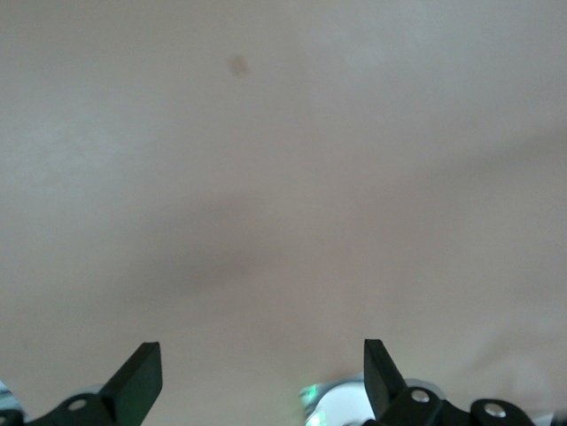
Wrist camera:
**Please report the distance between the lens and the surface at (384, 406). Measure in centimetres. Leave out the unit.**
11.9

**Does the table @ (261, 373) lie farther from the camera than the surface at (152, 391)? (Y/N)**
Y

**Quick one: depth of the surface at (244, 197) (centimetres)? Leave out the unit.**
59.9

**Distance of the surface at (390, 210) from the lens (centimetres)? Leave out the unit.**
60.6

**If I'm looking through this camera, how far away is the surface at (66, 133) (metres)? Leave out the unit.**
0.568

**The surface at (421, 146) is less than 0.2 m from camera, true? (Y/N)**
N

